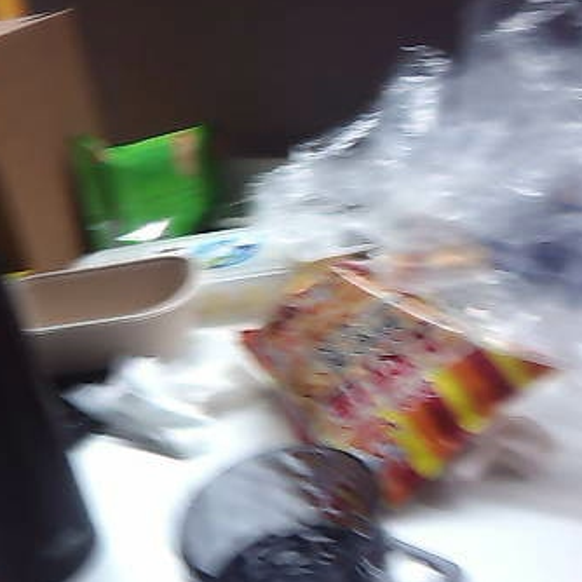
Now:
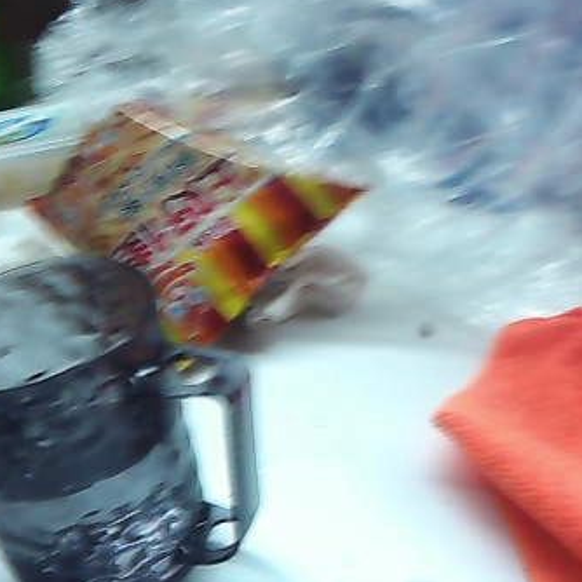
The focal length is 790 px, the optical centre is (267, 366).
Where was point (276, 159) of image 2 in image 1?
[475, 330]
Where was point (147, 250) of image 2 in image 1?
[351, 404]
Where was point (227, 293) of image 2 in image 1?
[424, 454]
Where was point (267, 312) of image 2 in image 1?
[460, 473]
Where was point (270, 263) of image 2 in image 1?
[467, 431]
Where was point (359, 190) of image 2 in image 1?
[555, 369]
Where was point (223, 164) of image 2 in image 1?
[428, 332]
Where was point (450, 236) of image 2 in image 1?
out of view
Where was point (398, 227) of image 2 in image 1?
out of view
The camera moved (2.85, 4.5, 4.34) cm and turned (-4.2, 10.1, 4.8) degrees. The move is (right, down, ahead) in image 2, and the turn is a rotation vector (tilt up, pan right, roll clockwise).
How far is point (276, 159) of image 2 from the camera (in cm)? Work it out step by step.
Same point in image 1: (475, 330)
Lens distortion: small
With the camera's turn undone = (475, 330) rotated by (4.2, -10.1, -4.8) degrees = (326, 262)
Disparity in y = 262 - 159 = 103 px
Pixels from centre = 262 - 366 = -104 px
Depth = (focal length × move down - pixels from centre × move ahead) / disparity = (790 × 4.5 - (-104) × 4.34) / 103 = (3555 - (-451.36)) / 103 = 4006.36 / 103 = 38.9 cm
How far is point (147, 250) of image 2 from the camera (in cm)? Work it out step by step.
Same point in image 1: (351, 404)
Lens distortion: small
With the camera's turn undone = (351, 404) rotated by (4.2, -10.1, -4.8) degrees = (212, 345)
Disparity in y = 345 - 250 = 95 px
Pixels from centre = 345 - 366 = -21 px
Depth = (focal length × move down - pixels from centre × move ahead) / disparity = (790 × 4.5 - (-21) × 4.34) / 95 = (3555 - (-91.14)) / 95 = 3646.14 / 95 = 38.4 cm
